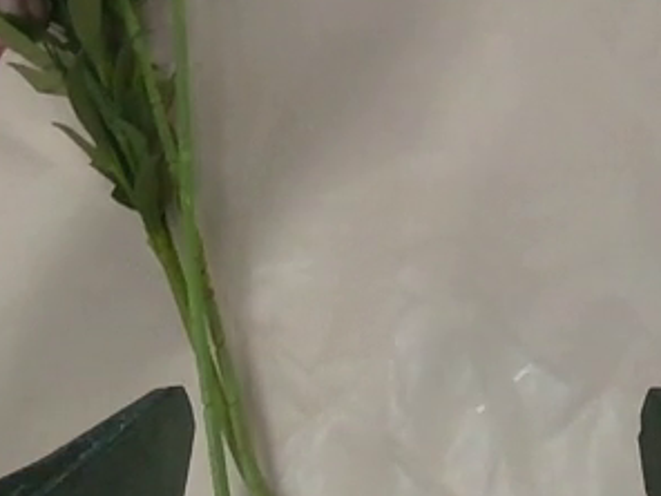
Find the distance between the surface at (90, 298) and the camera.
367 mm.

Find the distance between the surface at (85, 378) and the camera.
356 mm.

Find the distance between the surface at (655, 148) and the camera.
270 mm.

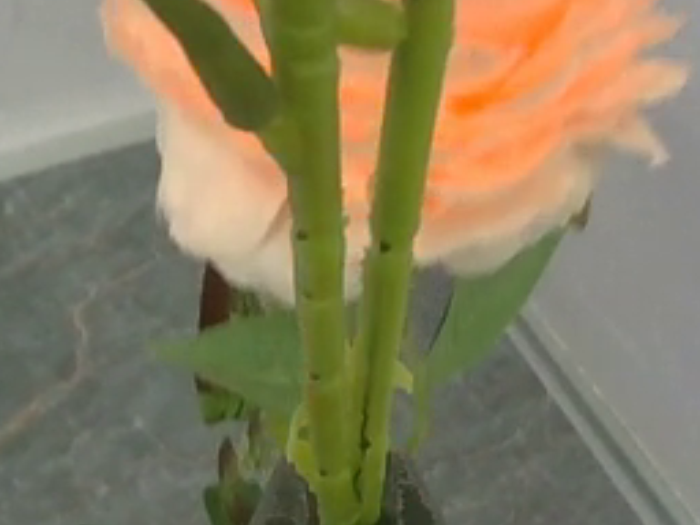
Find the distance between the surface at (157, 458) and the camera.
517 mm.

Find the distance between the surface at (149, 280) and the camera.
584 mm.

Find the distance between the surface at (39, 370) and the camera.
540 mm.

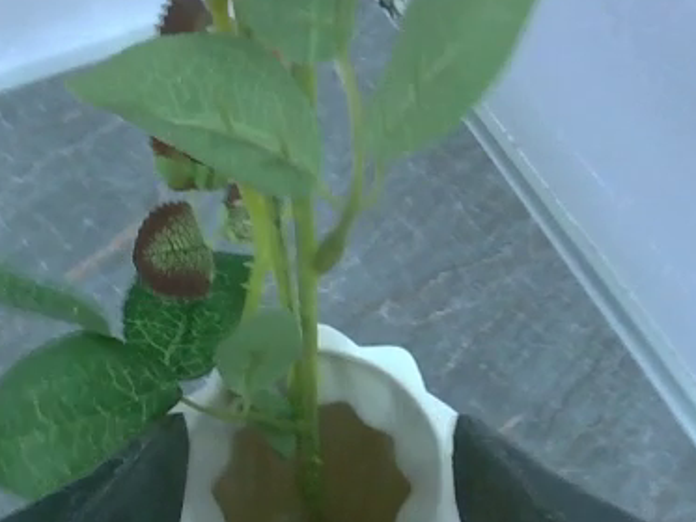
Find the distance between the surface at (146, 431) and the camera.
130 mm.

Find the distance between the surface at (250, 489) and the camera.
177 mm.

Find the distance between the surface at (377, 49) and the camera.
566 mm.

